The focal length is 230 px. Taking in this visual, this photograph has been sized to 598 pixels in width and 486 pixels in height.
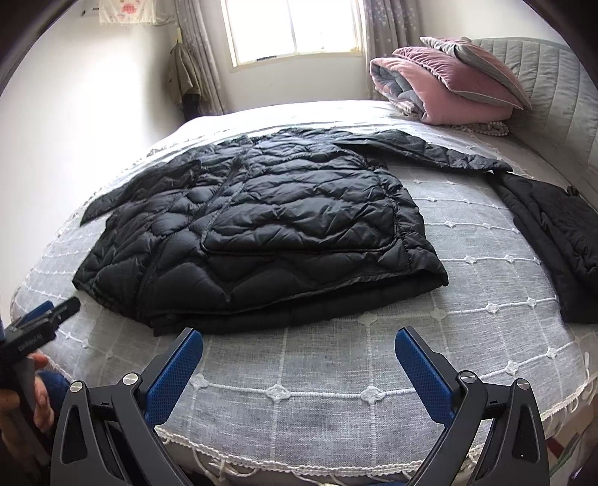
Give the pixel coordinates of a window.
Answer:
(292,29)

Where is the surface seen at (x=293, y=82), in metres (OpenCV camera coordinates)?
(-0.096, -1.991, 1.999)

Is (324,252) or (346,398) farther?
(324,252)

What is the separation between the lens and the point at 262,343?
7.75 inches

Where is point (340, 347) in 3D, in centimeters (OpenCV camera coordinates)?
(3.3, 7.2, 18.6)

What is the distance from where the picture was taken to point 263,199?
0.288 meters

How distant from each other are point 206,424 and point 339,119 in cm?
97.4

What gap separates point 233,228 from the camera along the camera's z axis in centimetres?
23.8

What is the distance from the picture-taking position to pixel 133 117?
1.329 meters

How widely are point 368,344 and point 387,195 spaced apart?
0.183 meters

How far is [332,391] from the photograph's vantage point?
15.9cm

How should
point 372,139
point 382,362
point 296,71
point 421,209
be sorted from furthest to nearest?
1. point 296,71
2. point 372,139
3. point 421,209
4. point 382,362

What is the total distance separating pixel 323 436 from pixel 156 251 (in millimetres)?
253

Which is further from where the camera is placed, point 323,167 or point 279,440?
point 323,167

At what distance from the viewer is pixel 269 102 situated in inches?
86.11

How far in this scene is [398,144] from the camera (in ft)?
1.420

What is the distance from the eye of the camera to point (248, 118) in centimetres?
108.4

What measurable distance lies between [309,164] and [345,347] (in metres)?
0.294
